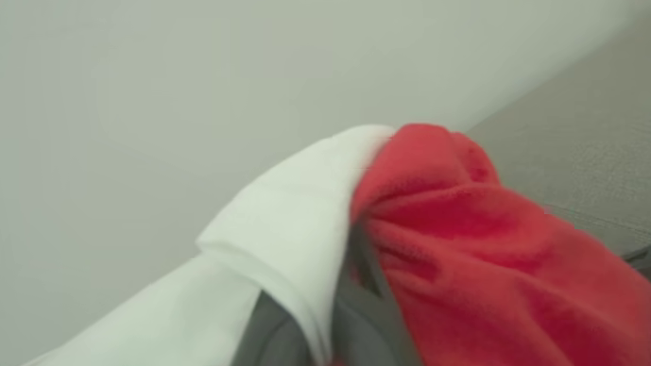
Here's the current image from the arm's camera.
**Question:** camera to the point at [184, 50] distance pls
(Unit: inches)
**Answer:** 19.5 inches

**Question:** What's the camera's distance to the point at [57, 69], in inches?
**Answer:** 17.1 inches

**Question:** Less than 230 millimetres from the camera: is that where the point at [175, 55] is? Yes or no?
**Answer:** no

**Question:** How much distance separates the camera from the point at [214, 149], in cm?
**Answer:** 54.7 centimetres

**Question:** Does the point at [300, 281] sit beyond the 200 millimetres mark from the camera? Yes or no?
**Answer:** no

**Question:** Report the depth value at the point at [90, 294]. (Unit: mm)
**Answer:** 512 millimetres

